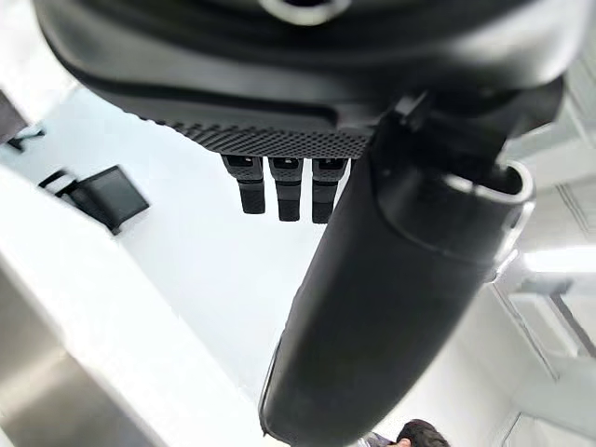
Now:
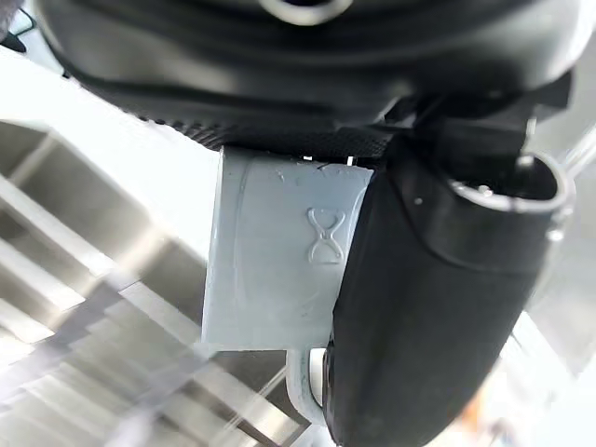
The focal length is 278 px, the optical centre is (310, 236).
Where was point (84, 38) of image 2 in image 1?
on the gripper
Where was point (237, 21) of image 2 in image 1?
on the gripper
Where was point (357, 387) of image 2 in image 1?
on the gripper
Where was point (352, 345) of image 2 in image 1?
on the gripper
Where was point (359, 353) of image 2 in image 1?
on the gripper
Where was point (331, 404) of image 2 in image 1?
on the gripper
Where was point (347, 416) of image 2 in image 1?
on the gripper
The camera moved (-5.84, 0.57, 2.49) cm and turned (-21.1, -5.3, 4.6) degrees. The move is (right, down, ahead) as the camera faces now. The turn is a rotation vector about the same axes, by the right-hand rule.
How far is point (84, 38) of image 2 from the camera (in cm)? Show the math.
In image 1: it moves with the camera, so can't triangulate
Depth by eye ≈ 4.0 cm
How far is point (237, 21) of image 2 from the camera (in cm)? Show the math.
In image 1: it moves with the camera, so can't triangulate
Depth by eye ≈ 3.8 cm
